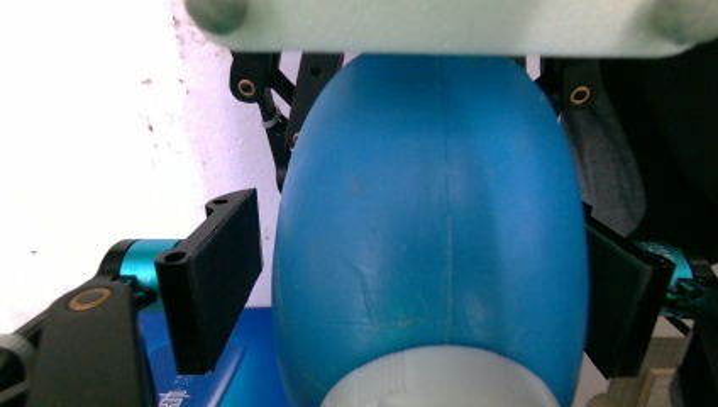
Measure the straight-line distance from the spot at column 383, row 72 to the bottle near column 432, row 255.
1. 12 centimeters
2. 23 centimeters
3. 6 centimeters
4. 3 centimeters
4
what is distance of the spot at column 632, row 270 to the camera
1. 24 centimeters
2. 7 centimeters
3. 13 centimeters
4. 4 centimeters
2
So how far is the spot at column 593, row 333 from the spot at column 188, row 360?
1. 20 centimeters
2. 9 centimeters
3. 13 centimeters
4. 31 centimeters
2
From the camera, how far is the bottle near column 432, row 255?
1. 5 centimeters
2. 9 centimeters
1
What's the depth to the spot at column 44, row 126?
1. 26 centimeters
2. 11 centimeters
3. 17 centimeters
1
